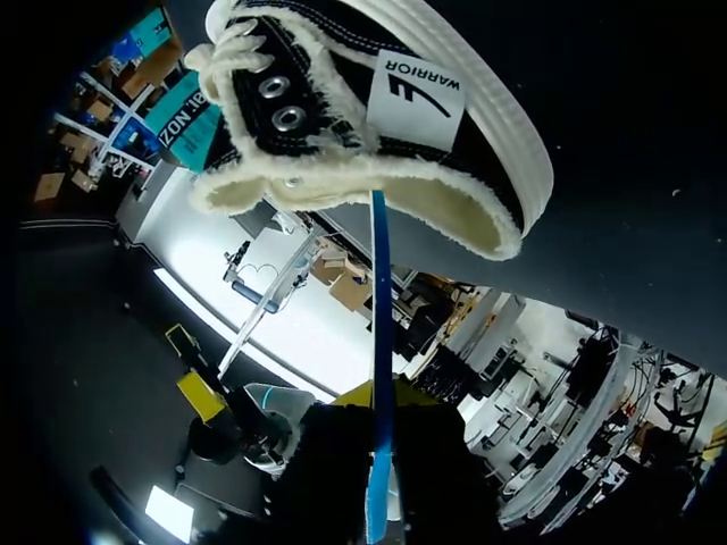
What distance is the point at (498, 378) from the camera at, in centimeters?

326.8

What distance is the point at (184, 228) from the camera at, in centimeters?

253.3

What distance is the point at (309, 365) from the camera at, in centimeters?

337.6

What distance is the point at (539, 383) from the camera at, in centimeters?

307.9

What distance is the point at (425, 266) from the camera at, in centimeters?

44.0

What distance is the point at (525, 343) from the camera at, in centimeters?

263.9

